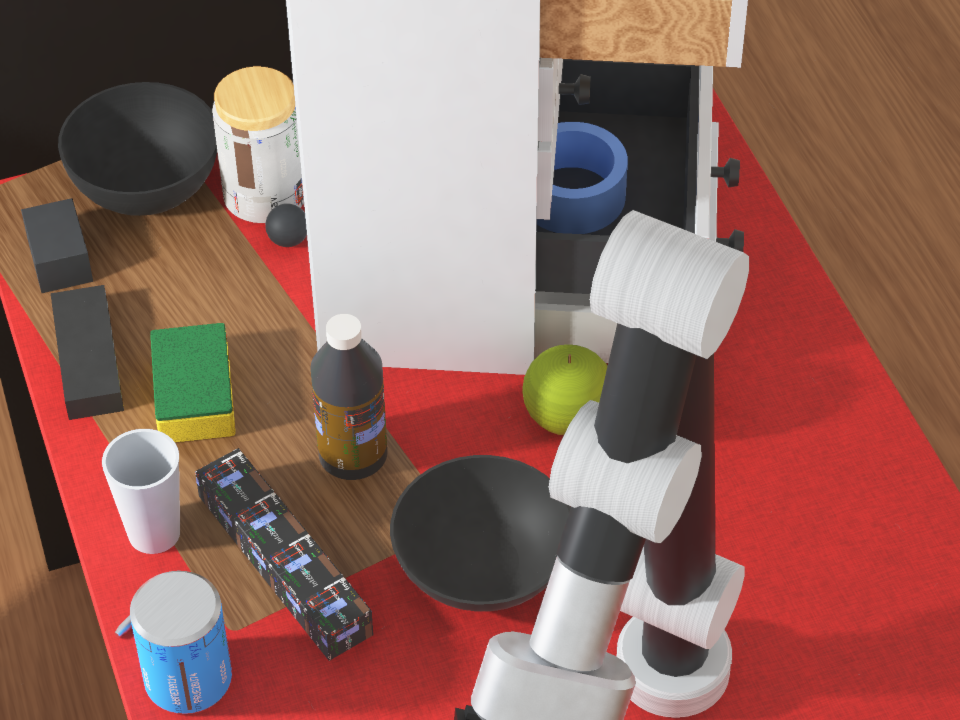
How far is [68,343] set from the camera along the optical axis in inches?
87.28

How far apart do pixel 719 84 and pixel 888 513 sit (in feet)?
5.75

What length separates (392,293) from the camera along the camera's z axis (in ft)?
7.06

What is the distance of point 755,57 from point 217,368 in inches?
72.39

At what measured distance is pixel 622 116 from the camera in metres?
2.30

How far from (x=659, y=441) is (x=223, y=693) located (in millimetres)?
581

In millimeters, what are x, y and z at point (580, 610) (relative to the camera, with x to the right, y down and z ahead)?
(68, 171, 1616)

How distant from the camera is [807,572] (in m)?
2.08

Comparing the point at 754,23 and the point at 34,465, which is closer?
the point at 34,465

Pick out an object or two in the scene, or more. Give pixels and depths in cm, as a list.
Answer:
- cup (145, 487): 200.7 cm
- block (57, 245): 227.7 cm

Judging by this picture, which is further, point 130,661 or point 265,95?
point 265,95

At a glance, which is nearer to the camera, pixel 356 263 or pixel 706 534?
pixel 706 534

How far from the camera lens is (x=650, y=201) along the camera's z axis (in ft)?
7.29

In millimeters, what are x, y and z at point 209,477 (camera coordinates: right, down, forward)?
(-239, 104, 2099)

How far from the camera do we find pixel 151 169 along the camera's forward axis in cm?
239.7

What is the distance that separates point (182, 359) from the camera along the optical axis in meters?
2.19

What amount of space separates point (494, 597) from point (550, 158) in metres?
0.38

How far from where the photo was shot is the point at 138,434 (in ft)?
6.72
